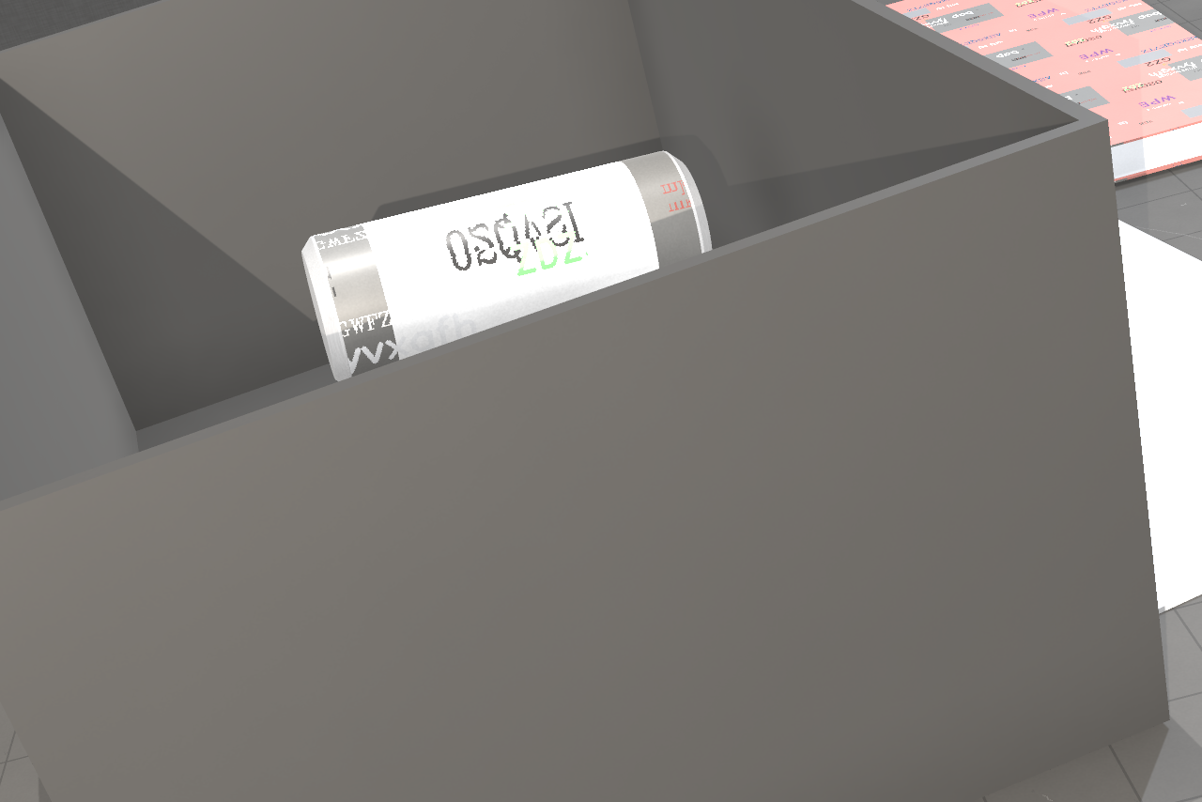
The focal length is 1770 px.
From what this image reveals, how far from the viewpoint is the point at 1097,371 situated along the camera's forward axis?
1.340 feet

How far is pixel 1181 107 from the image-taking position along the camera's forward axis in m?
0.75

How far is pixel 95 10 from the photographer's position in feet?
13.32

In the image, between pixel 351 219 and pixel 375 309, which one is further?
pixel 351 219

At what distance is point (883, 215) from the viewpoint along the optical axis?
1.230ft

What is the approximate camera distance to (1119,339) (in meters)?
0.41

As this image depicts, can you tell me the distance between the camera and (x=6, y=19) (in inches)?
159.74

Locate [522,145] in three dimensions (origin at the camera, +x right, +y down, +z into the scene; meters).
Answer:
(-0.033, -0.108, 0.746)

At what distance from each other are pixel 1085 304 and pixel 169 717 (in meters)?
0.22

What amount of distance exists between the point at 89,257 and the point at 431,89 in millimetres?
154

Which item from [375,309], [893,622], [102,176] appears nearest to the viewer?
[893,622]

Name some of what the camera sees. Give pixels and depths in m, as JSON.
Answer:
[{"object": "can", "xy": [497, 257], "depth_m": 0.585}]

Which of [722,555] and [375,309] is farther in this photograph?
[375,309]

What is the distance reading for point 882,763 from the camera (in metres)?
0.44

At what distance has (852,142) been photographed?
0.53 m

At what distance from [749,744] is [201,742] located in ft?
0.43

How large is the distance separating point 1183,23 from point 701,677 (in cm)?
59.3

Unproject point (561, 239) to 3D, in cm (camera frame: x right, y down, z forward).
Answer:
(-1.3, -5.4, 58.9)
